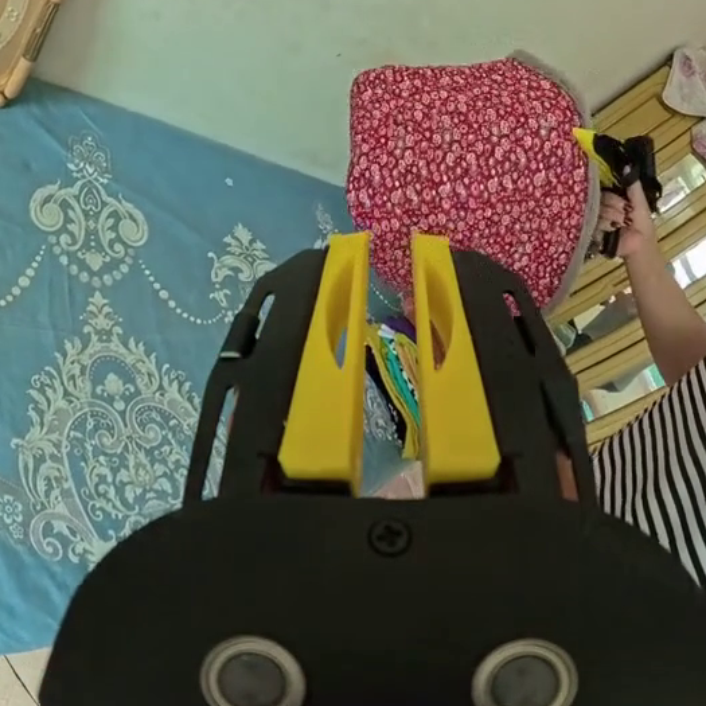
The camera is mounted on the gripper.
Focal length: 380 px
the surface at <304, 444> distance from lens - 0.073m
the surface at <456, 560> depth from viewpoint - 0.053m
the surface at <394, 357> camera distance - 0.834m
proximity winner the surface at <215, 565> vs the surface at <149, 339> - The surface at <215, 565>
viewer distance to the surface at <523, 440> - 0.070m
camera-to-surface at <197, 530> distance - 0.058m
